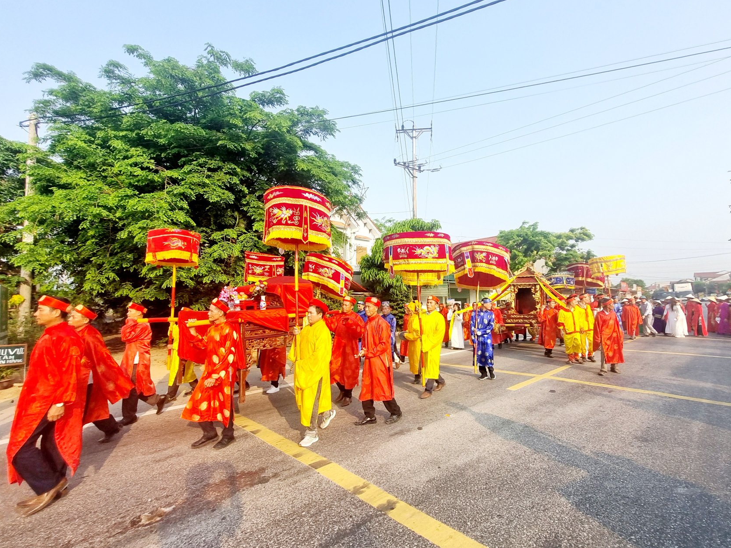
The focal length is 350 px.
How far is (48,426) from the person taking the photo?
3.02m

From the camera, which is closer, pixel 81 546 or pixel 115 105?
pixel 81 546

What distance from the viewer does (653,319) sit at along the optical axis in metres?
15.7

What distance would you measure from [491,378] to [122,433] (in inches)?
237

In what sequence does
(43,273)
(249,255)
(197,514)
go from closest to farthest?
1. (197,514)
2. (249,255)
3. (43,273)

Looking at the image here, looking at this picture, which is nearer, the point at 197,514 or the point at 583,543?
the point at 583,543

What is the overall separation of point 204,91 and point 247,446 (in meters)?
12.1

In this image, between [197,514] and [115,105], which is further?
[115,105]

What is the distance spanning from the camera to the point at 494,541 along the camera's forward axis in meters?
2.17

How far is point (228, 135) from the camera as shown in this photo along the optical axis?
11664 mm

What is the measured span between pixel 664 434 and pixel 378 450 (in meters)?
3.24

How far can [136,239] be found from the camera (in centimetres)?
974

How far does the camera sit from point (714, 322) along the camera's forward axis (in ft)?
50.6

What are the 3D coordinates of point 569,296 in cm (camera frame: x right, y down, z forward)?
(558, 63, 919)

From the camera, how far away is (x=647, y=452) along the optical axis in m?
3.31

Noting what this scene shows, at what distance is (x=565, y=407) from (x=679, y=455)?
1.62 metres

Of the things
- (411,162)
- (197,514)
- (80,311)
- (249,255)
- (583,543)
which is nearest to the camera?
(583,543)

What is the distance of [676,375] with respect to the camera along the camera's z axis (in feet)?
21.7

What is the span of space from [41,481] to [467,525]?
3257mm

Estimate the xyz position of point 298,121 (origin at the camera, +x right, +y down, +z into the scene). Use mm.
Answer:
(-2403, -5572, 13292)

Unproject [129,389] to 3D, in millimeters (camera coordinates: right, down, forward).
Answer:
(-2701, 1345, 4249)

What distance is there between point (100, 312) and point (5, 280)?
291 centimetres

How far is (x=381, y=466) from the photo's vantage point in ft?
10.7
